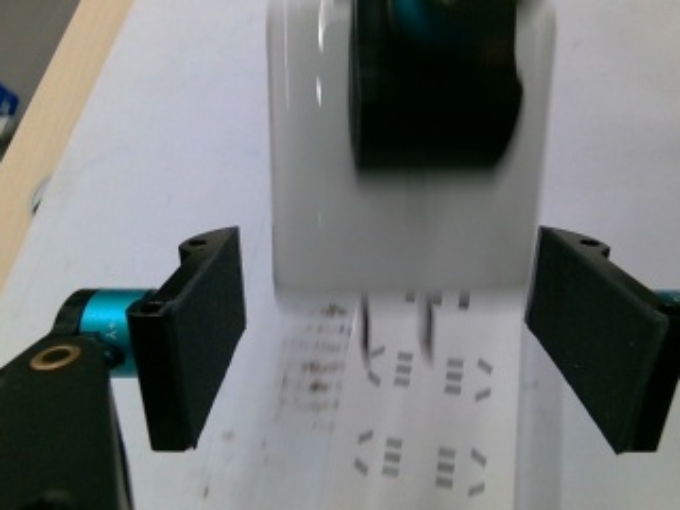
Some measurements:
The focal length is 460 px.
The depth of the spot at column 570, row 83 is 0.308 metres.
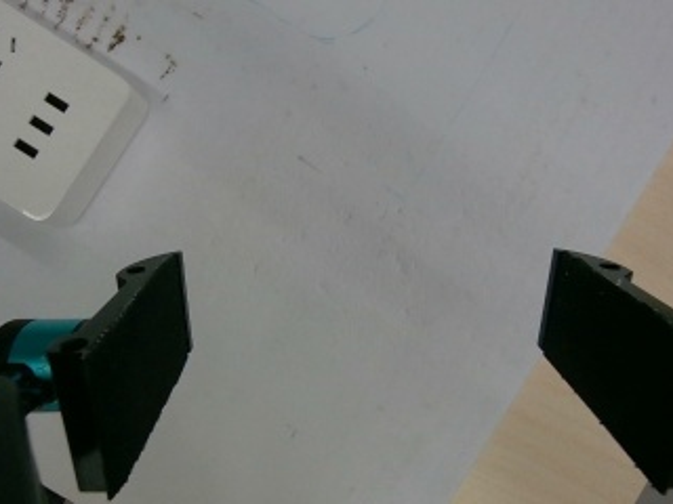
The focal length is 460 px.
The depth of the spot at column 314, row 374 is 0.267 metres.
